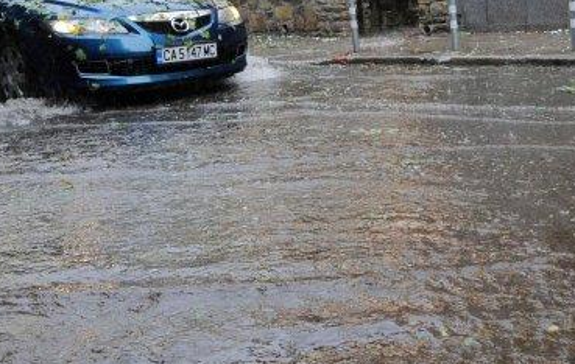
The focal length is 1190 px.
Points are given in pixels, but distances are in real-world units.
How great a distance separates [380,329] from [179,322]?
0.78 m

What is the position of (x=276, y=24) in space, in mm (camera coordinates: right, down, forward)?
(-180, -2606, 19510)

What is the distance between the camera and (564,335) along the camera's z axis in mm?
4096

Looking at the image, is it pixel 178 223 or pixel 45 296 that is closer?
pixel 45 296

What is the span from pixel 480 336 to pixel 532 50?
987 centimetres

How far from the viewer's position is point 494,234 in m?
5.54

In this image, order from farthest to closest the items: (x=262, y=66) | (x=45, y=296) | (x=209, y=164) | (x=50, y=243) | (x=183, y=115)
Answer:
(x=262, y=66) > (x=183, y=115) > (x=209, y=164) > (x=50, y=243) > (x=45, y=296)

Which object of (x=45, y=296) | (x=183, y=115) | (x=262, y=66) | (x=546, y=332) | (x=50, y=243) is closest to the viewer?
(x=546, y=332)

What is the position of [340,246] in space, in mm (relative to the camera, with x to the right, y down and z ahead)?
(244, 298, 5466)

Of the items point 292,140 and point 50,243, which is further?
point 292,140

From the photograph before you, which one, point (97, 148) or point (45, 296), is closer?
point (45, 296)

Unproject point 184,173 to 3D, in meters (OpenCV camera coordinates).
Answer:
(-0.66, -0.06, 7.63)

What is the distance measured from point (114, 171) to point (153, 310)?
333 cm

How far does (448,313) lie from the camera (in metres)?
4.40

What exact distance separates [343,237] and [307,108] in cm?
496

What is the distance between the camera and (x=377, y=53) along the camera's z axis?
14781mm

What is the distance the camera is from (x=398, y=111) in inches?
391

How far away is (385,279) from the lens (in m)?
4.88

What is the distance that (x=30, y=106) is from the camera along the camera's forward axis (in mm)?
11502

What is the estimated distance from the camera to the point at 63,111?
37.2ft

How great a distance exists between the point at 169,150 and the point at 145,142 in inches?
21.2

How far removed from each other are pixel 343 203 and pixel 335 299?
181 cm

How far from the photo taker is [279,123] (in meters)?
9.63
